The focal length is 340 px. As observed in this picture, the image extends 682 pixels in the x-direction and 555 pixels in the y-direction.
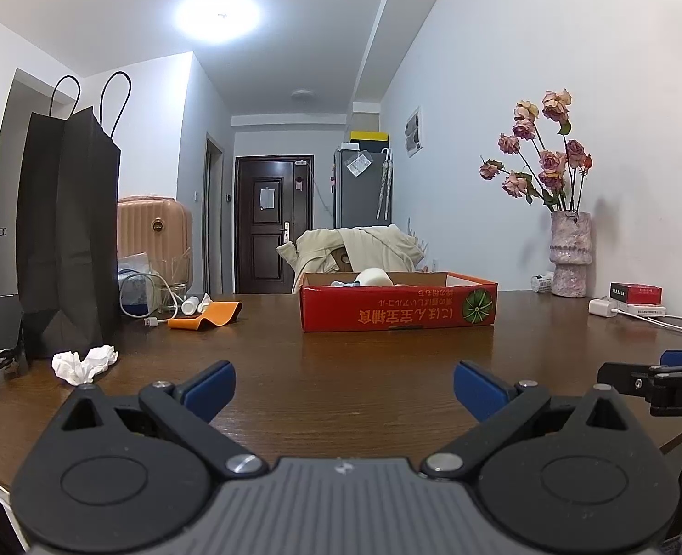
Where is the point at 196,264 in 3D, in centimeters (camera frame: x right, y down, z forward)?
(-154.2, -13.8, 343.4)

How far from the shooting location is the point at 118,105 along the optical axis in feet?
8.313

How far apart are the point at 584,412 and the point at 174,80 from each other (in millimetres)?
3558

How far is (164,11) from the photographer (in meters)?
1.827

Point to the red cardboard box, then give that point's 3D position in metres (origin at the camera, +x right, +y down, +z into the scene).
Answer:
(400, 301), at (0.093, 0.038, 0.528)

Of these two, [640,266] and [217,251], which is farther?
[217,251]

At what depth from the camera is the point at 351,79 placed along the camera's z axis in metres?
3.457

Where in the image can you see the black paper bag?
(67, 230)

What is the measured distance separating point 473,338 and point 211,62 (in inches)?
143.96

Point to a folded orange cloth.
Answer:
[210, 316]

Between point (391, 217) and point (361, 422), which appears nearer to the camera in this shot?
point (361, 422)

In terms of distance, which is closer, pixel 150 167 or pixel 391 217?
pixel 150 167

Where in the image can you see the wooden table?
[347,363]

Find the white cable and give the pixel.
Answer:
[138, 306]

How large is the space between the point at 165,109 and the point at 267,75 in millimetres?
1271

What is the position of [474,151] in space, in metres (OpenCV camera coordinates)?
(0.674, -0.643, 1.569)

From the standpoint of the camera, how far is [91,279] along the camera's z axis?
35.2 cm

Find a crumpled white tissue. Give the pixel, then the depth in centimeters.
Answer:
(84, 362), 29.7 centimeters

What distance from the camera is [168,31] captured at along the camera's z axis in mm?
2140

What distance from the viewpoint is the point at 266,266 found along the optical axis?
5054 mm

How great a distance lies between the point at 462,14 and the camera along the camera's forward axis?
1420mm

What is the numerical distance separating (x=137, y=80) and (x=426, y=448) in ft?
12.233

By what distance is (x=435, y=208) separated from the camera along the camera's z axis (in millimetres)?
2188
